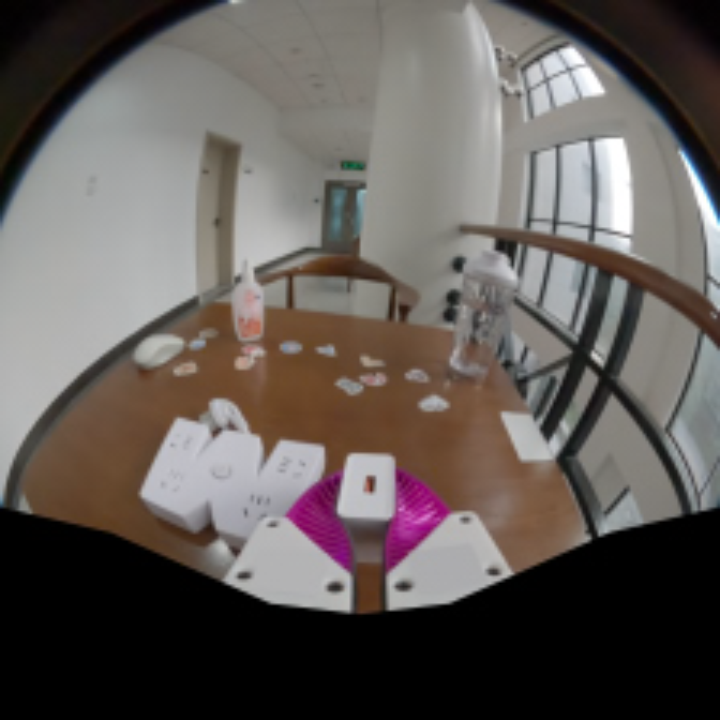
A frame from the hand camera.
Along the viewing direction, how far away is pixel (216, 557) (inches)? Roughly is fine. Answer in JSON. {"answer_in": 6}
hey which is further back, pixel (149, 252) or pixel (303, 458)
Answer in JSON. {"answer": "pixel (149, 252)"}
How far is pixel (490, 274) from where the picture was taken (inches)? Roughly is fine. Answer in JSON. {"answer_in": 14}
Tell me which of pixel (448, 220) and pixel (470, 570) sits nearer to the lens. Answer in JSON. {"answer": "pixel (470, 570)"}
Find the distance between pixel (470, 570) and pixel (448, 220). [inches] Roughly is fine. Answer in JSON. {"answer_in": 58}
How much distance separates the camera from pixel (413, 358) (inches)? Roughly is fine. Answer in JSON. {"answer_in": 19}
